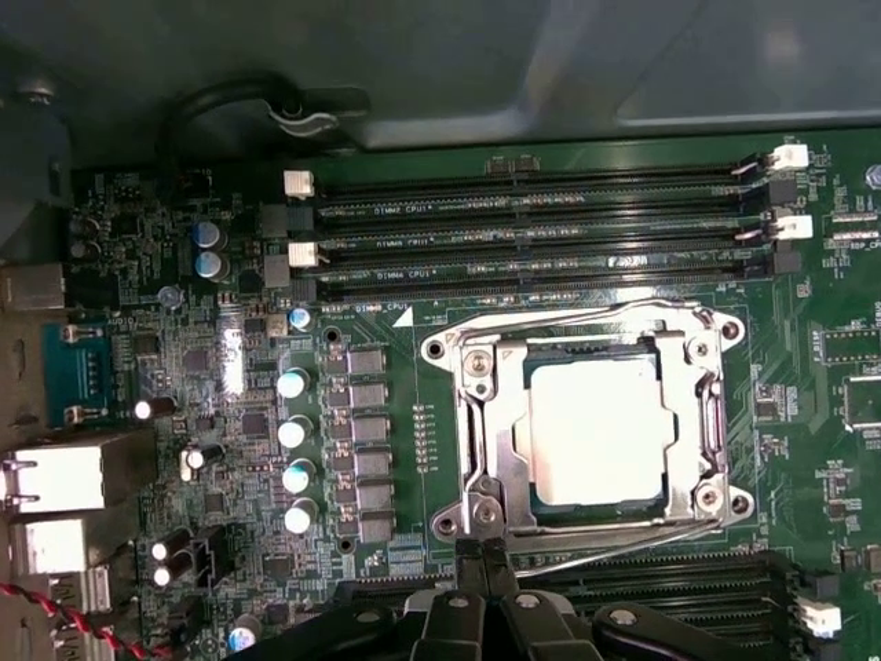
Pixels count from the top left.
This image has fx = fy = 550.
**What's the camera depth reading for the green circuit board?
(A) 6.7 inches
(B) 13.5 inches**
(A)

**What's the camera depth reading for the thin silvery windowed cpu cover?
(A) 12.5 inches
(B) 6.5 inches**
(B)

**What's the camera depth reading for the small flat square silvery-topped cpu?
(A) 6.5 inches
(B) 4.6 inches
(C) 2.3 inches
(D) 3.3 inches**
(A)

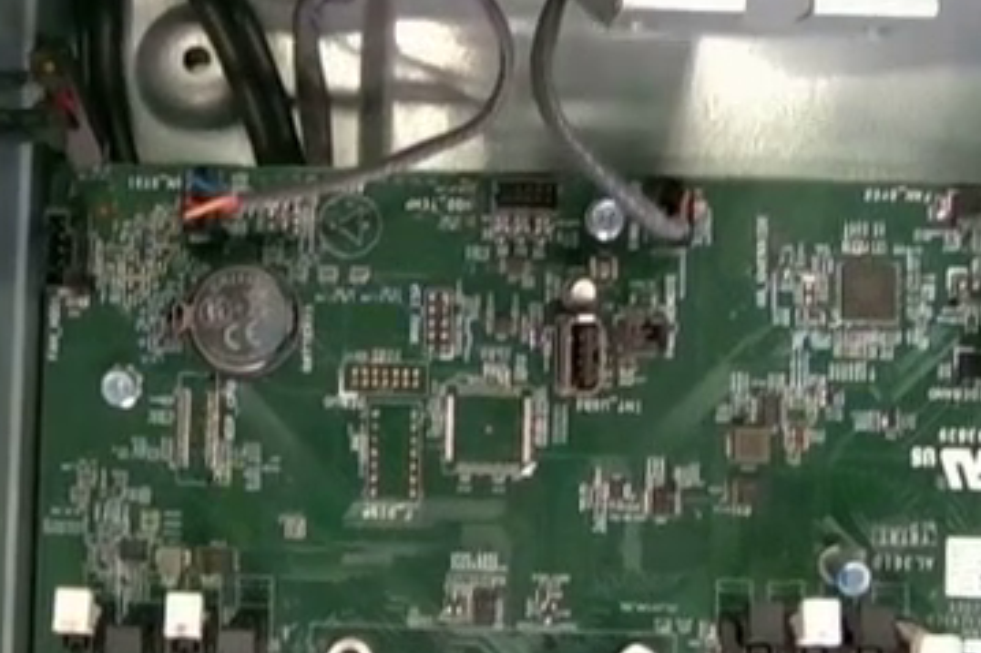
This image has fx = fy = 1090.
**What's the camera depth reading for the coin cell battery?
(A) 34.1 inches
(B) 4.0 inches
(C) 8.2 inches
(D) 16.7 inches**
(C)

**What's the camera depth reading for the green motherboard?
(A) 28.9 inches
(B) 12.6 inches
(C) 19.1 inches
(D) 8.3 inches**
(D)

